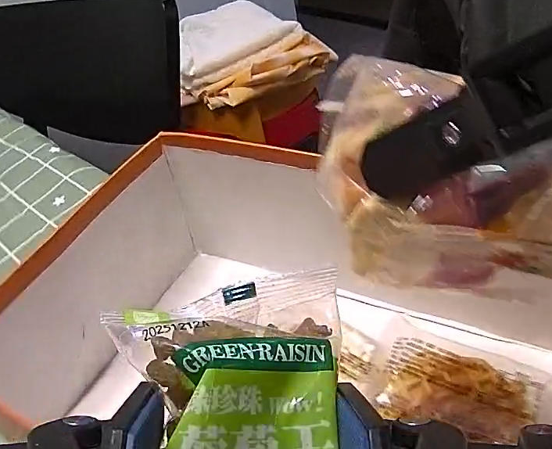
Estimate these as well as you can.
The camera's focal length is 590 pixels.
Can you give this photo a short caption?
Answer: A gripper holds a green raisin packet over an open box of snacks.
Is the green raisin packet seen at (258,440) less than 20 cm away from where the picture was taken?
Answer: yes
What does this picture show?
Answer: It shows a packet of green raisins at my gripper, in front of an open box with an orange rim that has other clear snack packets inside, while another black gripper holds a clear package at the upper right.
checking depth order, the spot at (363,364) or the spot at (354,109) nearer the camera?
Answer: the spot at (354,109)
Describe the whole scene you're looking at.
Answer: I'm looking into an open box with pale inner walls and an orange rim, with a green raisin packet between my gripper's fingers and other clear packets lying in the box. At the upper right, a black gripper holds a blurry transparent package with yellowish and reddish contents. Behind the box there's a stack of folded white and orange-toned cloths, and a green checked cloth is on the left.
